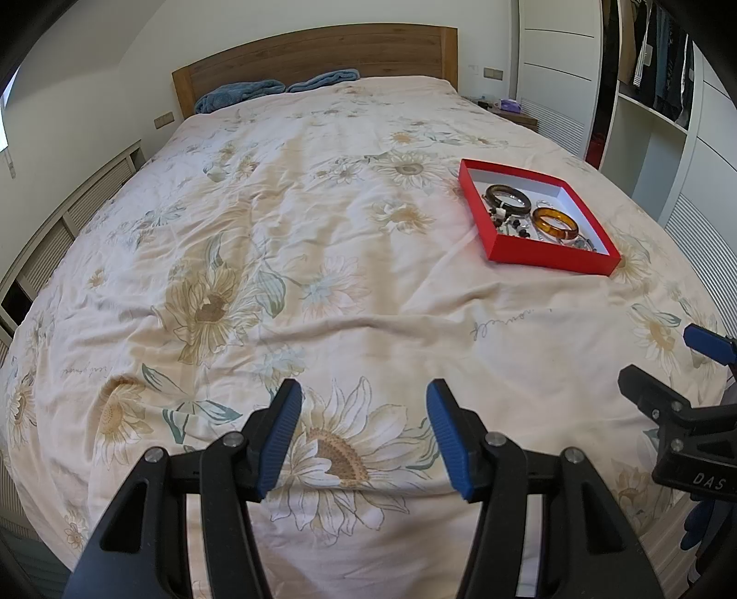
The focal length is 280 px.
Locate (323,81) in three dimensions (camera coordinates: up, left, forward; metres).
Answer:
(1.176, 0.213, 1.093)

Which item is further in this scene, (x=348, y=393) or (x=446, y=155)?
(x=446, y=155)

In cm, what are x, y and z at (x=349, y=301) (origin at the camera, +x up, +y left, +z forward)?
(0.9, 1.4, 27.0)

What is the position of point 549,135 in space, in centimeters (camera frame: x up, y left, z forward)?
(114.1, -120.5, 128.7)

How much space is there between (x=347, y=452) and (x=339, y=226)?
10.88 inches

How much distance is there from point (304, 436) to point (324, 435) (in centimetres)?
1.5

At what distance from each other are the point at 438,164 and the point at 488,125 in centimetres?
47.9

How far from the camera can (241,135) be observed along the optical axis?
778mm

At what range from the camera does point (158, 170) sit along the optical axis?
29.11 inches

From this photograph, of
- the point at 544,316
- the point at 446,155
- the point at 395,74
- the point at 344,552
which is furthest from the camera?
the point at 395,74

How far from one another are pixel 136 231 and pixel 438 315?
0.562 metres

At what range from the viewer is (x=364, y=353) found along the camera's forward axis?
0.727 ft

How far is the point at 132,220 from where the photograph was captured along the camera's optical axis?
481 mm

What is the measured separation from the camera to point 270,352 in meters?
0.242

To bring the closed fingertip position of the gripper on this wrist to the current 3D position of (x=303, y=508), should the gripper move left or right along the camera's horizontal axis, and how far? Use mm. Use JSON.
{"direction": "left", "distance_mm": 39}

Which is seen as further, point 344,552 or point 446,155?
point 446,155

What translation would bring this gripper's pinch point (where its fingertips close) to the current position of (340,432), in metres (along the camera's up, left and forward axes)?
(-0.046, 0.016, 0.043)

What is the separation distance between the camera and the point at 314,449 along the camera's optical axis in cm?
16.9

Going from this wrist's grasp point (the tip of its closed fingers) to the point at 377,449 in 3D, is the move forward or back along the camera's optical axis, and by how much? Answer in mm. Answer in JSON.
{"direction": "forward", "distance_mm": 31}

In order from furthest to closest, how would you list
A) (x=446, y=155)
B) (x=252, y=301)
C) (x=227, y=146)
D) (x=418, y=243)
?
(x=227, y=146), (x=446, y=155), (x=418, y=243), (x=252, y=301)

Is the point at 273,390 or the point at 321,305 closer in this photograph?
the point at 273,390

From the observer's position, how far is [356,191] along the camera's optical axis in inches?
16.06

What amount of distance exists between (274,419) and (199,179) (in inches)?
24.94

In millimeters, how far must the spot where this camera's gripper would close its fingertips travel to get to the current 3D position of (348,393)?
72

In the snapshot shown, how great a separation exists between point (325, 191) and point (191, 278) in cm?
24.4

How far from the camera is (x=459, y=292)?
27.0 centimetres

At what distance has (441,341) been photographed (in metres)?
0.238
